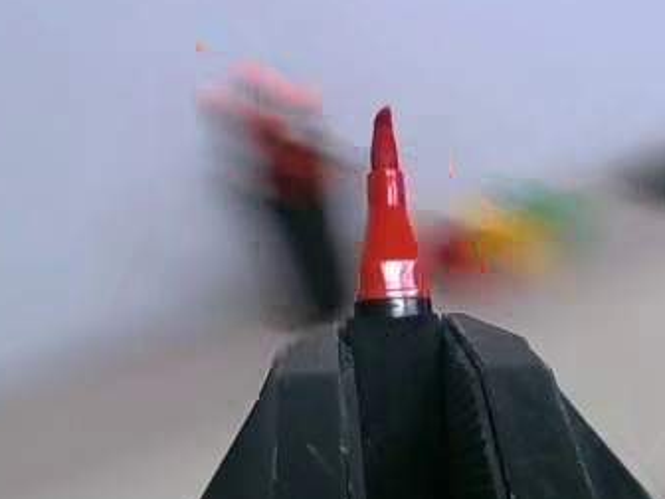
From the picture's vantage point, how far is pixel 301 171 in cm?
52.9

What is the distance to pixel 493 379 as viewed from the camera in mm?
75

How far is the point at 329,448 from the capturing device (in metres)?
0.069

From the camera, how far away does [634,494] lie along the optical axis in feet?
0.218

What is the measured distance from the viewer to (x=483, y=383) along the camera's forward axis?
2.98 inches

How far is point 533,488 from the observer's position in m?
0.064

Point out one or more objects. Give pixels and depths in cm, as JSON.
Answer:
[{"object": "red marker", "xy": [386, 226], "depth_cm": 10.2}]

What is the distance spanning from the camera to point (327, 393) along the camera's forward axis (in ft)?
0.251
